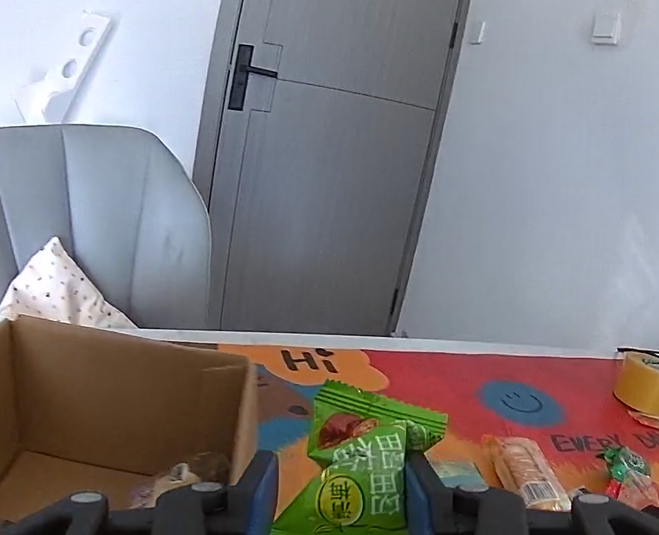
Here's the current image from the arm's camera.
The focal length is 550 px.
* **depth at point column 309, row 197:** 1.9 m.
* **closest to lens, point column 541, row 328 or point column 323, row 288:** Point column 541, row 328.
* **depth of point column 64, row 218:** 0.8 m.
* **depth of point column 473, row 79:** 1.7 m.
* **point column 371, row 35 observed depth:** 1.8 m.
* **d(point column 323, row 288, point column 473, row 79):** 0.9 m.
